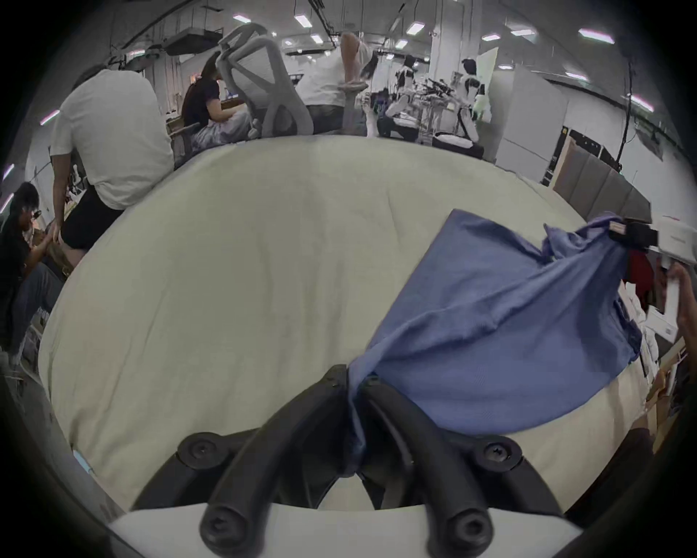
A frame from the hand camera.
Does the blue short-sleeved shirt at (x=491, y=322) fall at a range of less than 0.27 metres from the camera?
yes
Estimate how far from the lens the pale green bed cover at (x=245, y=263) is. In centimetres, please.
25.1 centimetres
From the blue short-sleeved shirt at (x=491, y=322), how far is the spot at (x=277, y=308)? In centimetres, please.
22.7 centimetres
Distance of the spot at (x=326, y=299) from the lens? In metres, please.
0.221 metres
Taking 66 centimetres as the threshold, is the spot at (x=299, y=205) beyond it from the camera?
no
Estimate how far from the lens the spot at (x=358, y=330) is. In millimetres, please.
200 millimetres
